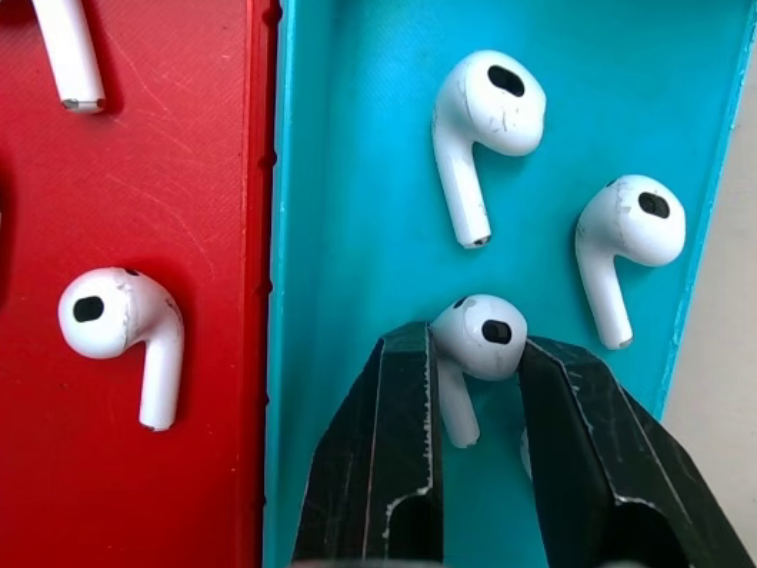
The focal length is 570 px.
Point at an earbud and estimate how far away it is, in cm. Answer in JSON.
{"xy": [112, 308], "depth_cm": 8.9}
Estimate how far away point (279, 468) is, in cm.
8.8
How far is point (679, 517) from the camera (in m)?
0.060
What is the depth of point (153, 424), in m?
0.100
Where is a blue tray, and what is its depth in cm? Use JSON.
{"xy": [636, 54], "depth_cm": 9.4}
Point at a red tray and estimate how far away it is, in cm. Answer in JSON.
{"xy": [124, 528], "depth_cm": 10.8}
